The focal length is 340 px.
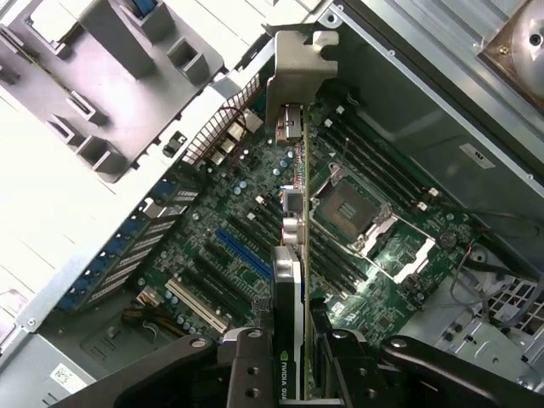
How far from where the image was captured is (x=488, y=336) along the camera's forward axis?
31.8 centimetres

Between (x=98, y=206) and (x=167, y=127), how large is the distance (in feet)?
0.424

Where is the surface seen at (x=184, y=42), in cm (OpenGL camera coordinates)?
(-9.4, 18.2, -36.3)

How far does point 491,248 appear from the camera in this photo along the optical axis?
0.411 meters

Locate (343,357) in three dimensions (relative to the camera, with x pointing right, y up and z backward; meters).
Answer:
(0.020, -0.042, -0.093)

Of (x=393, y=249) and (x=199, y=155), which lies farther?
(x=393, y=249)

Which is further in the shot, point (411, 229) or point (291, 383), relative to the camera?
point (411, 229)

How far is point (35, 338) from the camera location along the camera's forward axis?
246 millimetres

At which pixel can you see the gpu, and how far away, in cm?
(288, 340), 13.5 cm

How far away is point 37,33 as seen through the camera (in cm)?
38.5

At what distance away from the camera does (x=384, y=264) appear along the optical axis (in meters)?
0.393

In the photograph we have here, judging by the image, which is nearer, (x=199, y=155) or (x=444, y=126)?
(x=444, y=126)

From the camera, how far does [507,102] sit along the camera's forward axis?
41.6 centimetres

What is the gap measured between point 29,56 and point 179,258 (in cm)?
29.0

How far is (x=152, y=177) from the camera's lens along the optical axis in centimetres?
24.1

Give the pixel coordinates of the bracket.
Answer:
[298,76]

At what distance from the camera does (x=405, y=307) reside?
0.395 m

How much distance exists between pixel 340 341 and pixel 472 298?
15.07 inches

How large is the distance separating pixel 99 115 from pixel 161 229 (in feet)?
0.526

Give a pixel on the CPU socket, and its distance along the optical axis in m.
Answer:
(348, 206), 0.391 m
